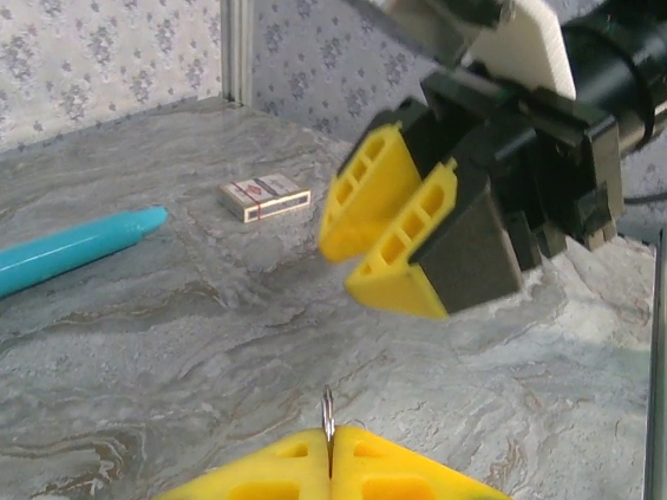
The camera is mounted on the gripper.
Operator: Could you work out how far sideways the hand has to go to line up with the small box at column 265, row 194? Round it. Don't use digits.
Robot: Seven centimetres left.
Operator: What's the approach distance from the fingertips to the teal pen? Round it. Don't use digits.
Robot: Twenty-seven centimetres.
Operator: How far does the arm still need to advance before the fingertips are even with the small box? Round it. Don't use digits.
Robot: Forty-three centimetres.
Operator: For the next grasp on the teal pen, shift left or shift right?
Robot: Left.
